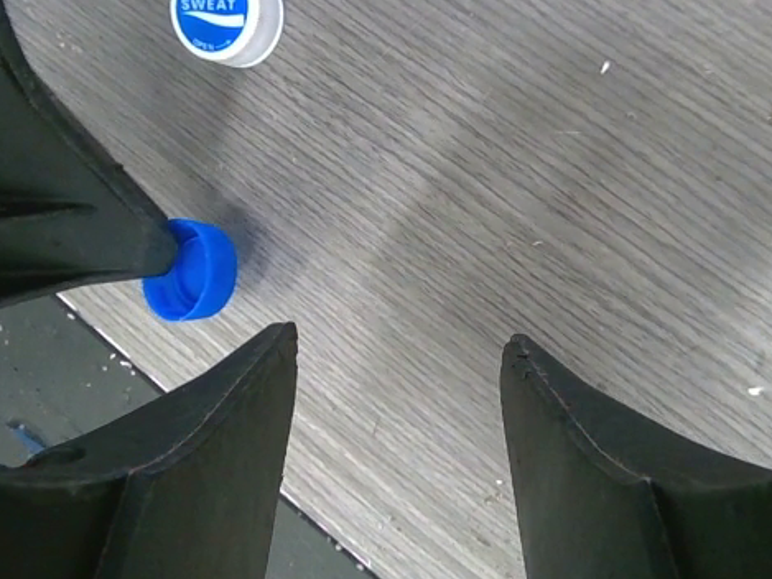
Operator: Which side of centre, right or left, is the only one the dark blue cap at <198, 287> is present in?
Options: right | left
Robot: left
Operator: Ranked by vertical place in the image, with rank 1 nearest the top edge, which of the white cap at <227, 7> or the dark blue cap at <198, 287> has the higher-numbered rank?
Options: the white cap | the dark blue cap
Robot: the dark blue cap
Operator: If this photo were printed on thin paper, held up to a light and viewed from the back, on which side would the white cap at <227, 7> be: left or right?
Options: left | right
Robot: right
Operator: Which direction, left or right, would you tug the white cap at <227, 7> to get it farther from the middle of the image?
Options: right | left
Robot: left
